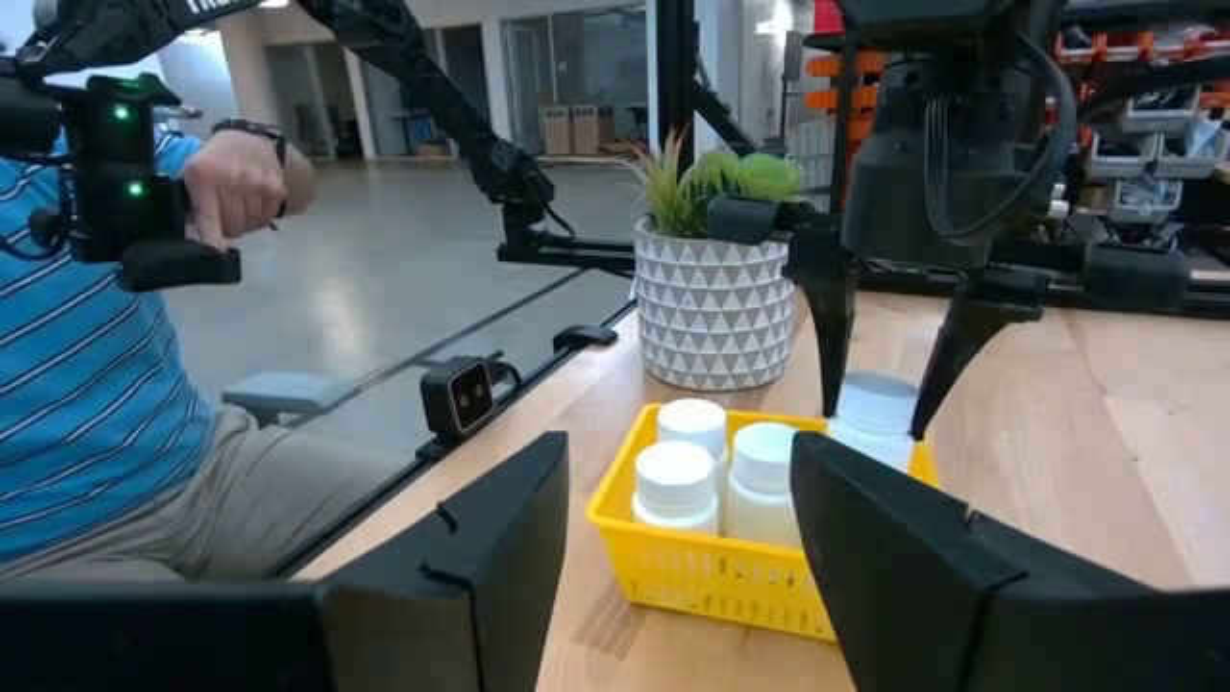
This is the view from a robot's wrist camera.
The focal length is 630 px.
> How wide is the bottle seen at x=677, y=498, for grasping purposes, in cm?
Approximately 3 cm.
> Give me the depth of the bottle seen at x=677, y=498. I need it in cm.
Approximately 28 cm.
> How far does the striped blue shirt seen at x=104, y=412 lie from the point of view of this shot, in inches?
Approximately 19 in.
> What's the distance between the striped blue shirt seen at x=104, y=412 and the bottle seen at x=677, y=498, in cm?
Approximately 47 cm.
